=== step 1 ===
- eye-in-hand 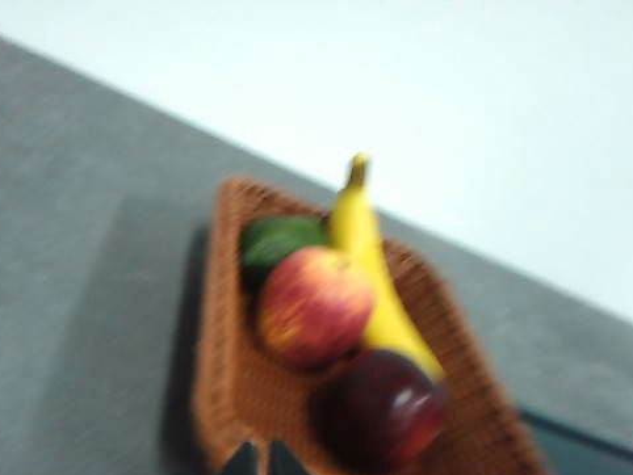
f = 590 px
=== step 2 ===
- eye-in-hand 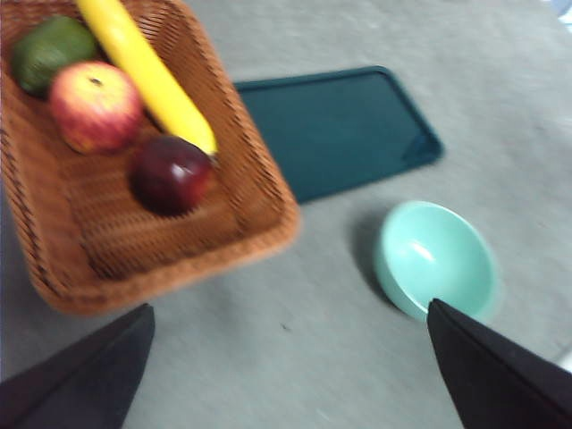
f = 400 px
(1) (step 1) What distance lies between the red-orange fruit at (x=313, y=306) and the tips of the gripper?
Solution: Distance is 8.7 in.
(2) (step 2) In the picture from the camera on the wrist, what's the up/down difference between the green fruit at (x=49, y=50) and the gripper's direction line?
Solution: About 3.2 in up.
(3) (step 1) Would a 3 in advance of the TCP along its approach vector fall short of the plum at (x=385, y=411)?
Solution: yes
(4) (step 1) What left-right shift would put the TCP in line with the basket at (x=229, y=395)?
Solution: For the basket at (x=229, y=395): 0.6 in to the left.
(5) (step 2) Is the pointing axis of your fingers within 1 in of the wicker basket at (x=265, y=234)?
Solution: no
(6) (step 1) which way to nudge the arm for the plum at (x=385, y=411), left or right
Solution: I'm going with right.
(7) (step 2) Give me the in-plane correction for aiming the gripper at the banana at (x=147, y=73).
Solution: 5.1 in to the left and 2.4 in up, roughly.
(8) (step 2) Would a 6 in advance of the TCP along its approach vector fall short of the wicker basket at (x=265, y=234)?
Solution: yes
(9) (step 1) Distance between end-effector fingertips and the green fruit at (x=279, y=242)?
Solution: approx 11.3 in
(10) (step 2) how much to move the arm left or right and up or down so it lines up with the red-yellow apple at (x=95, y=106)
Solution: I'd say 6.0 in to the left and 1.6 in up.
